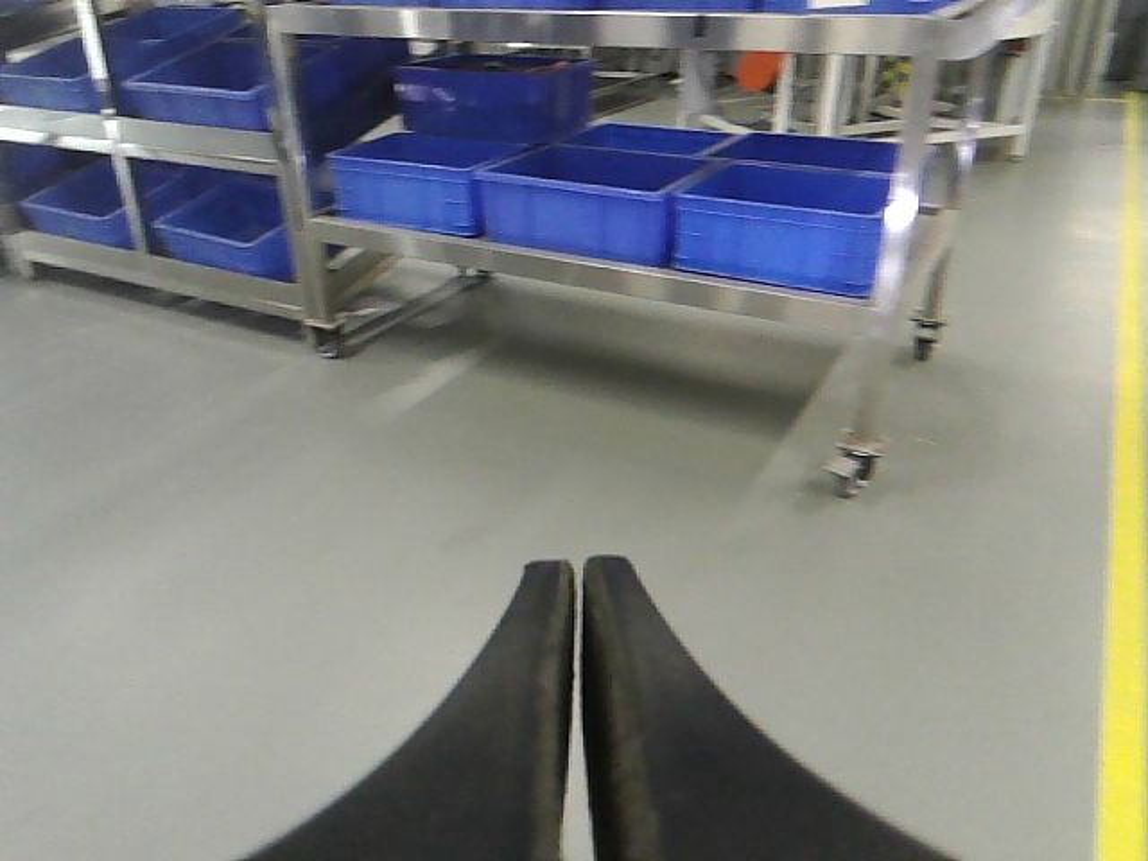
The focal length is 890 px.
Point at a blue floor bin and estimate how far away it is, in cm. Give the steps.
Pixel: (759, 223)
Edge pixels: (675, 204), (881, 237)
Size in pixels = sqrt((881 - 675)^2 + (237 - 204)^2) = 209 px
True size: about 41.2 cm
Depth = focal length * true size / size in pixels = 890 * 41.2 / 209 = 175.4 cm
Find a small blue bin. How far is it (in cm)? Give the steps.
Pixel: (488, 97)
Edge pixels: (398, 95), (590, 101)
Size in pixels = sqrt((590 - 398)^2 + (101 - 95)^2) = 192 px
True size: about 52.5 cm
Depth = focal length * true size / size in pixels = 890 * 52.5 / 192 = 243.4 cm
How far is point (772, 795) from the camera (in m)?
0.066
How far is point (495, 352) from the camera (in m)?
2.448
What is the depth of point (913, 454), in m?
1.927
